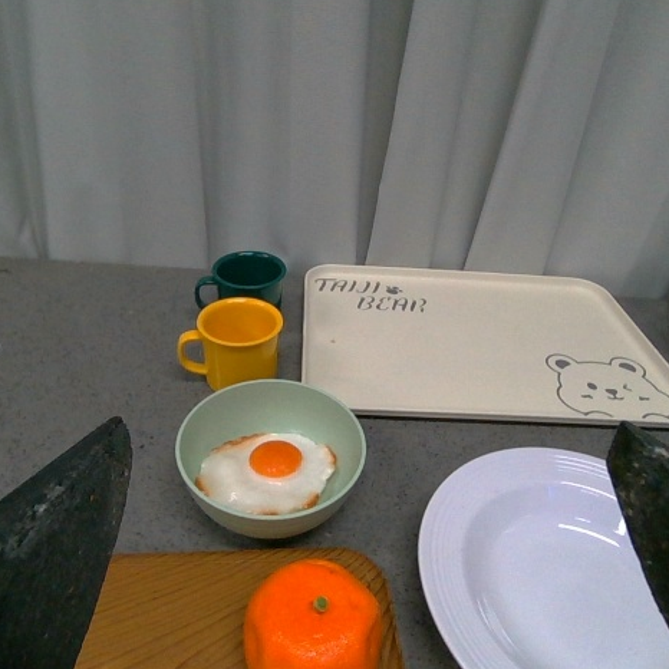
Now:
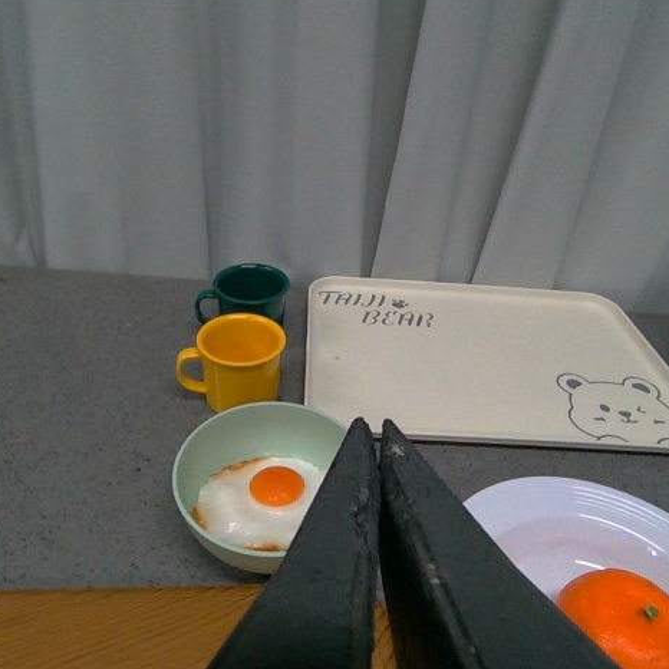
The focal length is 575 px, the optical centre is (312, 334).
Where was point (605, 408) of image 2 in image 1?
[592, 386]
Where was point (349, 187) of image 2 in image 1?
[343, 176]
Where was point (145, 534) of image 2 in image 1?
[150, 505]
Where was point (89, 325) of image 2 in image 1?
[92, 312]
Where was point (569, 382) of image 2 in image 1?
[558, 362]
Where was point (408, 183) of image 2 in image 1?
[400, 171]
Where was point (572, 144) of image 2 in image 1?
[558, 132]
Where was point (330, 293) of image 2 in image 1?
[326, 280]
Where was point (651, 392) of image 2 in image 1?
[637, 371]
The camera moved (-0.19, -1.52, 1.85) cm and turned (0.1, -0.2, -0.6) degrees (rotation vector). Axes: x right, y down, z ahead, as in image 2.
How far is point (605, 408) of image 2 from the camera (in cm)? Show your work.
Match in image 1: (592, 386)
Lens distortion: small
With the camera's turn undone = (592, 386) rotated by (-0.1, 0.2, 0.6) degrees = (594, 390)
Shift in y = 390 - 408 = -18 px
Pixels from centre = 390 - 334 = 56 px
Depth = (focal length * move down - pixels from centre * move ahead) / shift = (575 * (-1.52) - 56 * 1.85) / (-18) = (-874 - 103.6) / (-18) = -977.6 / (-18) = 54.3 cm
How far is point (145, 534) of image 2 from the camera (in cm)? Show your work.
Match in image 1: (150, 505)
Lens distortion: small
With the camera's turn undone = (150, 505) rotated by (-0.1, 0.2, 0.6) degrees = (150, 504)
Shift in y = 504 - 534 = -30 px
Pixels from centre = 504 - 334 = 170 px
Depth = (focal length * move down - pixels from centre * move ahead) / shift = (575 * (-1.52) - 170 * 1.85) / (-30) = (-874 - 314.5) / (-30) = -1188.5 / (-30) = 39.6 cm
